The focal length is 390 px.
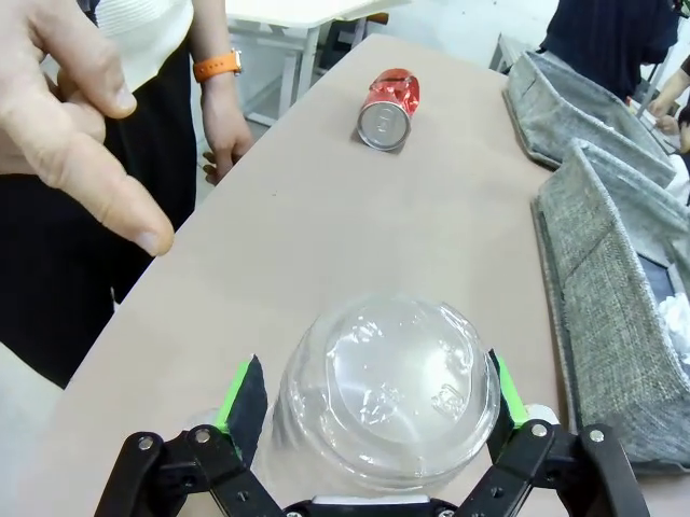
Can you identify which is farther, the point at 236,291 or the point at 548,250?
the point at 548,250

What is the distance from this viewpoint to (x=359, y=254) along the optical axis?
273mm

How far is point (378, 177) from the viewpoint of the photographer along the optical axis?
0.342m

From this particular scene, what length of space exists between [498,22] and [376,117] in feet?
9.719

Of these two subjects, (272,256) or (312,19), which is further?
(312,19)

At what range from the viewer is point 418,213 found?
0.317 meters

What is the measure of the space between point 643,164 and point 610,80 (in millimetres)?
975

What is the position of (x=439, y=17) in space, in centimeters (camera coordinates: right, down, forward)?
(70.4, -194.5, 260.2)

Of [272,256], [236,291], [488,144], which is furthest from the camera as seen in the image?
[488,144]

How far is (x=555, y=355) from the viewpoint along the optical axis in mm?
244

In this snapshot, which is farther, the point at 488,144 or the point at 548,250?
the point at 488,144

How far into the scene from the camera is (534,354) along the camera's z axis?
24.1 centimetres

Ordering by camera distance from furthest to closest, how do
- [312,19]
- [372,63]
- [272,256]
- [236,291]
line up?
[312,19] → [372,63] → [272,256] → [236,291]

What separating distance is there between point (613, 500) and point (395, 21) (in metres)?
3.352

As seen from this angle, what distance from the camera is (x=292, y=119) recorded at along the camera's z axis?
1.266ft

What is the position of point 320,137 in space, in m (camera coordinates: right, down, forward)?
(-0.029, -0.125, 0.370)

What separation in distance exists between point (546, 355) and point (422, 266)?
0.361ft

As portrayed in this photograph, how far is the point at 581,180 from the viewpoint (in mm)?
273

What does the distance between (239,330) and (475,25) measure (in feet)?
10.477

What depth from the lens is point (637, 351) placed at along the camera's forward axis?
165 mm

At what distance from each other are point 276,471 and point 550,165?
453mm

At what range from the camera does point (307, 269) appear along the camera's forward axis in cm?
25.5

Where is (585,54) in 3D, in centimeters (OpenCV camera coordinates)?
(80.5, -71.7, 102.4)
